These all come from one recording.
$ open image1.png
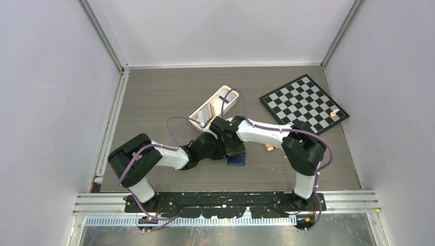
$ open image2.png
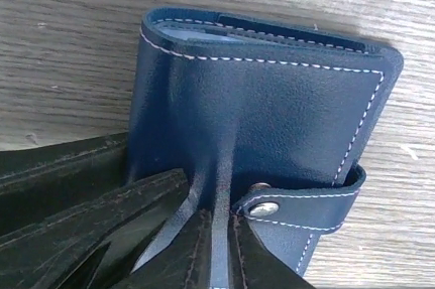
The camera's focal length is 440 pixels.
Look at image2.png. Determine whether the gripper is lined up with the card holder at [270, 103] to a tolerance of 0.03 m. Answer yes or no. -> No.
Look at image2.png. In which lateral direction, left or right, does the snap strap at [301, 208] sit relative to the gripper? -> right
